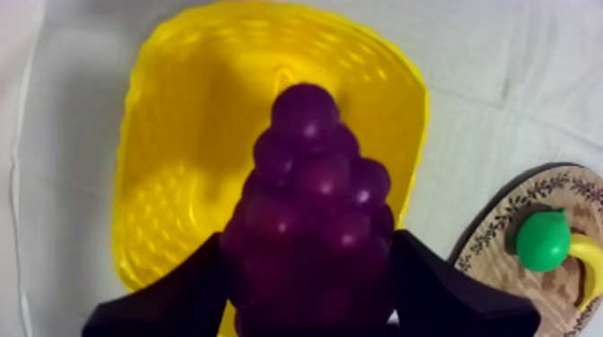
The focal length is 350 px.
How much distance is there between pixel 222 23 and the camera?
222mm

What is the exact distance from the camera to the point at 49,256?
0.33 meters

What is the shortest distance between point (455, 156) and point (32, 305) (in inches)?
22.26

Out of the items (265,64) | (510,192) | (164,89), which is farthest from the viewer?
(510,192)

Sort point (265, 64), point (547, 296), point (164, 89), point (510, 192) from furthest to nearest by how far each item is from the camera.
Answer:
point (547, 296)
point (510, 192)
point (265, 64)
point (164, 89)

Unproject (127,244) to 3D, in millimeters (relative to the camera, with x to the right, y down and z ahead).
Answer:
(-126, 53, 225)

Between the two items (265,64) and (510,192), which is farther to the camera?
(510,192)

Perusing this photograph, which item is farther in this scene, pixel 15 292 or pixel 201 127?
pixel 15 292

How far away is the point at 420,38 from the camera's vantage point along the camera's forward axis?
304 mm

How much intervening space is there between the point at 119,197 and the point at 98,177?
0.470 feet

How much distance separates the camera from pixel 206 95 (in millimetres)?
302

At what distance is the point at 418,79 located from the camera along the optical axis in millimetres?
202

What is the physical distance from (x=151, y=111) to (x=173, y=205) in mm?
105

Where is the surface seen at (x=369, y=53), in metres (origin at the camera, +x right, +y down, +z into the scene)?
(0.047, -0.082, 0.228)

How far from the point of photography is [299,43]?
0.877 ft

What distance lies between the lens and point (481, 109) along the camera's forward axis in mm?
318

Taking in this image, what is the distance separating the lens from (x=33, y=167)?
12.32 inches

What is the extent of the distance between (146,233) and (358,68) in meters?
0.21

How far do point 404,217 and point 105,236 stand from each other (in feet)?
1.04

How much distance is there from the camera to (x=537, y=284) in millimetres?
358

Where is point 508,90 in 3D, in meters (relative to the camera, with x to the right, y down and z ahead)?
(0.220, -0.087, 0.314)

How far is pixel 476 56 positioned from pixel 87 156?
416mm

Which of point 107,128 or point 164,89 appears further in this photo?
point 107,128
